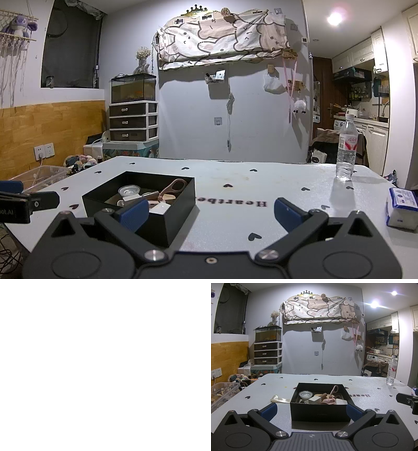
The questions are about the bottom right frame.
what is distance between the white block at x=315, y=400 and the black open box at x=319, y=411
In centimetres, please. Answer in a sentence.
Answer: From the white block at x=315, y=400 to the black open box at x=319, y=411 it is 6.7 centimetres.
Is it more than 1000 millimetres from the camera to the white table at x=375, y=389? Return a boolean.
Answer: False
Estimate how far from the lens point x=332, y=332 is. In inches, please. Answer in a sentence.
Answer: The distance from the camera to point x=332, y=332 is 51.5 inches.
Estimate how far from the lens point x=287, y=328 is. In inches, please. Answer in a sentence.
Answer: The distance between the lens and point x=287, y=328 is 51.4 inches.
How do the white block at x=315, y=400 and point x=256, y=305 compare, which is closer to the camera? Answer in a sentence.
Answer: In the comparison between the white block at x=315, y=400 and point x=256, y=305, the closer to the camera is the white block at x=315, y=400.
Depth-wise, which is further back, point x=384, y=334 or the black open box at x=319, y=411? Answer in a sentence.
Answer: Of point x=384, y=334 and the black open box at x=319, y=411, the more remote from the camera is point x=384, y=334.
